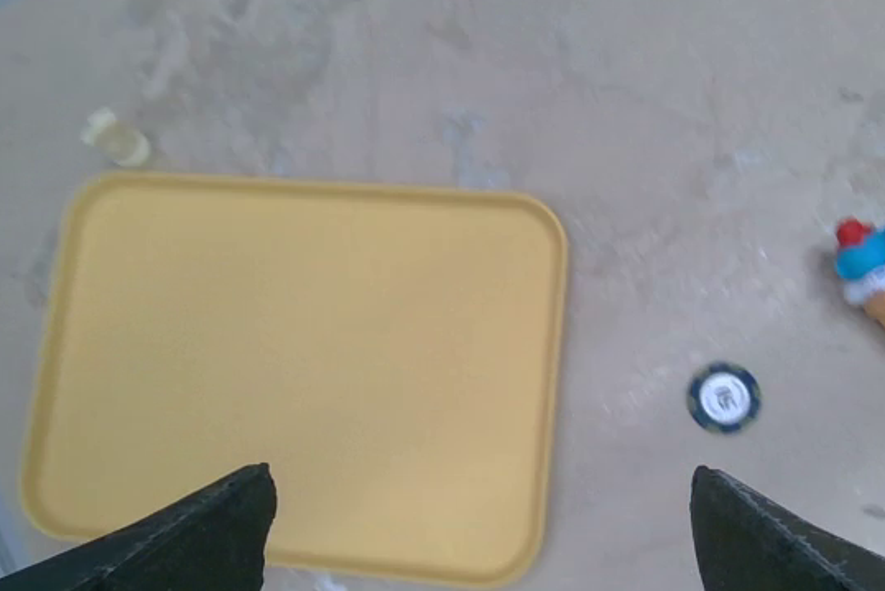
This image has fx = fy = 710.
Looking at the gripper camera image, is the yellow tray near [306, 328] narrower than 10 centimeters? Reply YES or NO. NO
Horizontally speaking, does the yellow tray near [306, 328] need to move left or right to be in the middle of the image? right
